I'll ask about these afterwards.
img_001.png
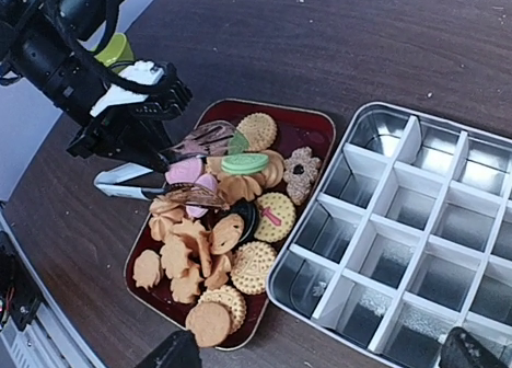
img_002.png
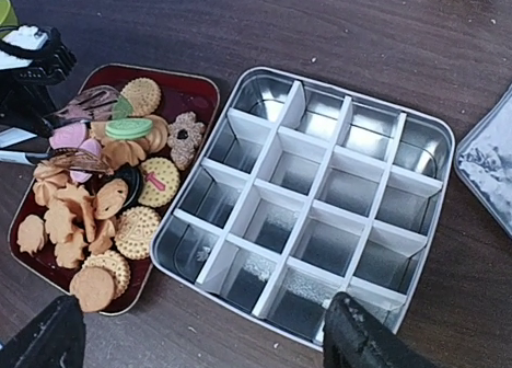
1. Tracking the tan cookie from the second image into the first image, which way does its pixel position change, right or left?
right
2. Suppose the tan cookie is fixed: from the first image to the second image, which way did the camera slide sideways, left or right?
right
